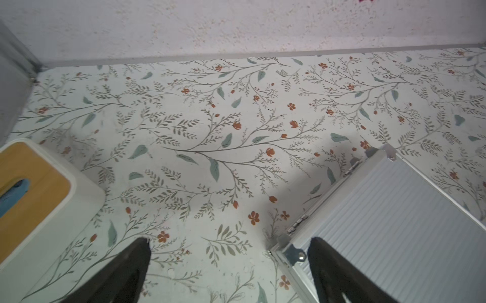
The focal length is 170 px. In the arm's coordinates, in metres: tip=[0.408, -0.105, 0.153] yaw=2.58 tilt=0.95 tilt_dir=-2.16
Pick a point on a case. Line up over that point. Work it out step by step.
Case: at (394, 223)
Where the gripper would land: (229, 244)
Error right in the image ≈ 0.174 m
Error up in the image ≈ 0.017 m
Image right, in the arm's axes = (cos(yaw), sin(yaw)) = (cos(2.58), sin(2.58)) = (-0.846, 0.533)
Image up, in the arm's axes = (-sin(yaw), cos(yaw)) = (-0.533, -0.846)
Move = error right * image right + error up * image up = 0.174 * (-0.846, 0.533) + 0.017 * (-0.533, -0.846) = (-0.156, 0.078) m
New position = tip + move = (0.408, -0.105) + (-0.156, 0.078) = (0.252, -0.027) m
Distance to move = sqrt((-0.156)^2 + 0.078^2) = 0.174 m
Lined up before the move (within 0.02 m)? 0.174 >= 0.02, so no
